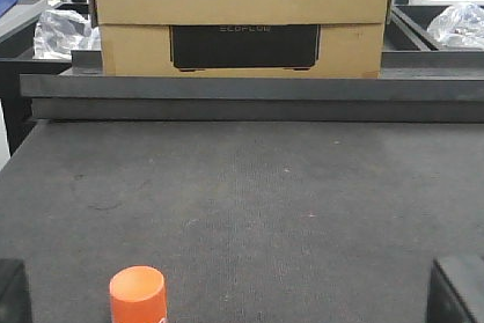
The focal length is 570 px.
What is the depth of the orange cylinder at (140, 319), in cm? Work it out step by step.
Real size ≈ 4.3 cm
Edge pixels: (112, 322), (166, 318)
Size in the image = √((166 − 112)² + (322 − 318)²) = 54 px
Distance = focal length × real size ÷ size in the image = 570 × 4.3 ÷ 54 = 45.4 cm
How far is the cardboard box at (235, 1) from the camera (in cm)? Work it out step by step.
Real size ≈ 46.3 cm
Edge pixels: (95, 1), (388, 1)
Size in the image = 388 − 95 = 293 px
Distance = focal length × real size ÷ size in the image = 570 × 46.3 ÷ 293 = 90.1 cm
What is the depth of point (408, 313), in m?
0.554
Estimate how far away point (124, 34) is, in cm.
92.0
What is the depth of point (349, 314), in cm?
55.1
